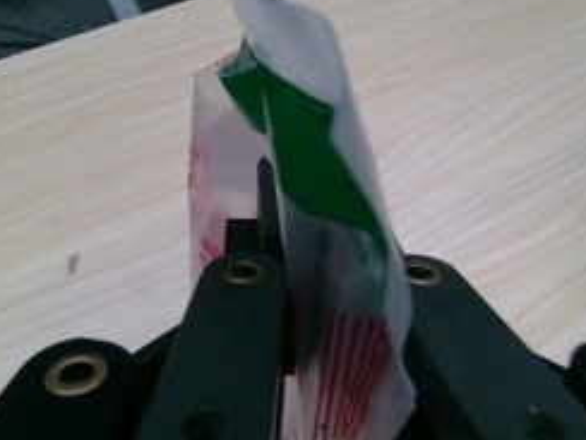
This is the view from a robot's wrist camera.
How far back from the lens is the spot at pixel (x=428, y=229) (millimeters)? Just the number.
344
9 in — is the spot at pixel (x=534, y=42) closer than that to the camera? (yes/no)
No.
